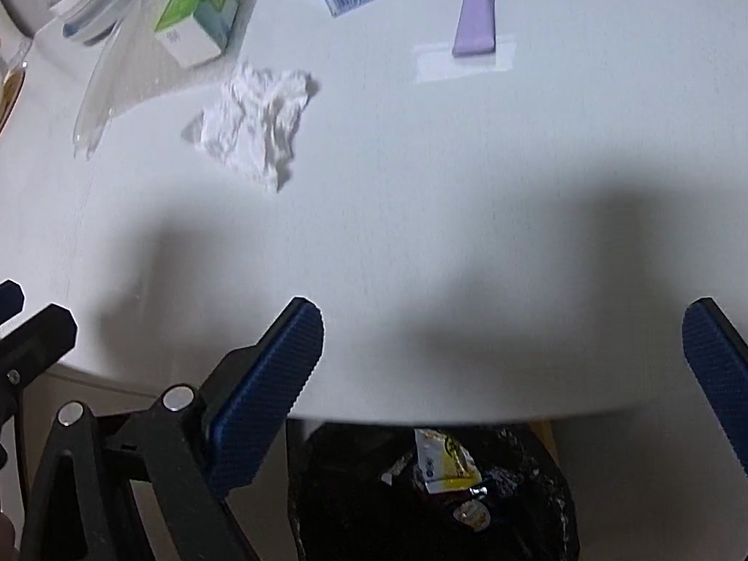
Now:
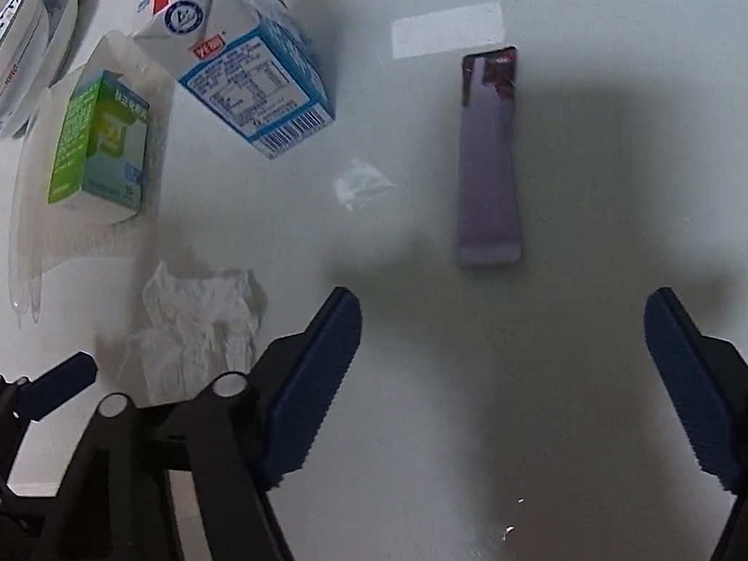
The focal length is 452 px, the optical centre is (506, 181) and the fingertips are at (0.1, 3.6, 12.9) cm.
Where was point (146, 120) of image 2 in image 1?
[238, 2]
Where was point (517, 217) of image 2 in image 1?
[494, 28]
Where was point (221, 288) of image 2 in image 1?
[285, 78]
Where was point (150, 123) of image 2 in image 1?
[240, 5]
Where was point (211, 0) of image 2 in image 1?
out of view
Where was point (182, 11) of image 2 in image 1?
out of view
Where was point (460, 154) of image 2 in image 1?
[462, 5]
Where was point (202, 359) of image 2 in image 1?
[258, 117]
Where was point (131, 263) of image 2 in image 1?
[205, 89]
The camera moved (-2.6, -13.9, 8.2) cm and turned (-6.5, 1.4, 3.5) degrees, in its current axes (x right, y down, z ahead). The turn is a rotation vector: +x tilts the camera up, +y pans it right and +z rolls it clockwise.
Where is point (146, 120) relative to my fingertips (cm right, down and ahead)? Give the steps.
In image 1: (238, 2)
Lens distortion: too large to triangulate
Estimated depth ≈ 21.5 cm
Right of the camera ≈ -22.6 cm
Down from the camera ≈ -3.9 cm
Offset = (right, down, depth) − fingertips = (-22.6, -3.9, 21.5) − (0.1, 3.6, 12.9) = (-22.7, -7.5, 8.6) cm
Is that point where the fingertips would close? no
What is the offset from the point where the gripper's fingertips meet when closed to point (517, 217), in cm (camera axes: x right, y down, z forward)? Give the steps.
In image 1: (494, 28)
Lens distortion: small
Without the rotation = (494, 28) rotated by (6.5, -1.4, -3.5) degrees = (471, -30)
Disparity in y = -30 − 217 = -247 px
Pixels from centre = -30 − 181 = -211 px
Depth = (focal length × move down − pixels from centre × move ahead) / disparity = (452 × (-13.9) − (-211) × 8.2) / (-247) = (-6282.8 − (-1730.2)) / (-247) = -4552.6 / (-247) = 18.4 cm
Right of the camera = (x − centre x) × depth / focal length = (517 − 506) × 18.4 / 452 = 0.4 cm
Down from the camera = (y − centre y) × depth / focal length = (217 − 181) × 18.4 / 452 = 1.5 cm
Offset = (right, down, depth) − fingertips = (0.4, 1.5, 18.4) − (0.1, 3.6, 12.9) = (0.3, -2.1, 5.5) cm
Is that point where the fingertips would close? no
